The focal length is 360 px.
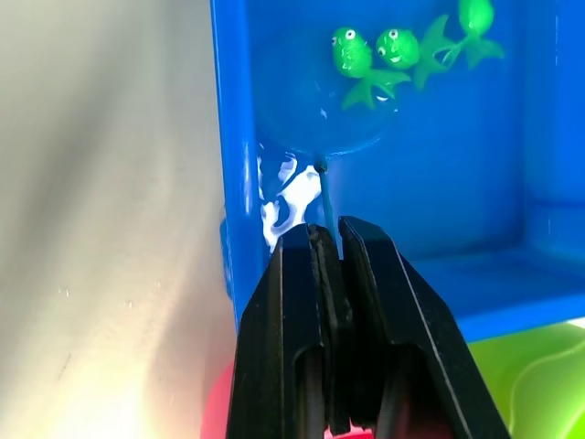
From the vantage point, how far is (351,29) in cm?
17.2

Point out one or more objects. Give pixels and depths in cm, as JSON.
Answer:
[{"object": "green fish", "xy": [365, 57], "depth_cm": 17.2}]

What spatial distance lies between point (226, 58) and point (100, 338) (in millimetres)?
164

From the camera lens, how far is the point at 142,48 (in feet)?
0.596

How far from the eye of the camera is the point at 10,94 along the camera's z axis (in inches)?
6.67

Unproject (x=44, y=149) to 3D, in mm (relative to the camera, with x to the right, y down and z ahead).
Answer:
(-125, -34, 176)

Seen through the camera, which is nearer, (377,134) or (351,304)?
(351,304)

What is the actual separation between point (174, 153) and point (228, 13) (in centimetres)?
9.8

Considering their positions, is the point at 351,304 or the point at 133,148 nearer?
the point at 351,304

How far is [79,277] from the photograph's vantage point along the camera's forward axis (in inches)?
7.28

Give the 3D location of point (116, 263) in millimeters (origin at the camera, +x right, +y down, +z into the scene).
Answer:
(-95, 25, 189)

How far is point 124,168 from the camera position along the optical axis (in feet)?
0.609

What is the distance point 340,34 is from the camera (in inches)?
6.67

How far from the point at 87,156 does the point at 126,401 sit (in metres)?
0.135

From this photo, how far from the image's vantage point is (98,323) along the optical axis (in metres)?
0.189

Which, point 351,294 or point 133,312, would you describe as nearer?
point 351,294

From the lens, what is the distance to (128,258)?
0.624 ft

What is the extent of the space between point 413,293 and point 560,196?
19.3 cm
